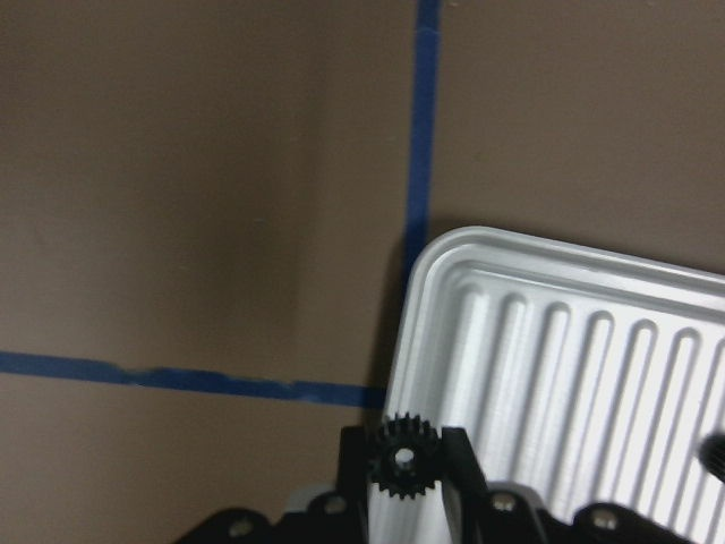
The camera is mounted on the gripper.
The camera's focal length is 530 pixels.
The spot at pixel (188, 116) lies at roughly 22.9 centimeters from the camera.
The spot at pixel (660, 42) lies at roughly 22.6 centimeters from the camera.
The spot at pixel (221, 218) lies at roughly 23.4 centimeters from the camera.
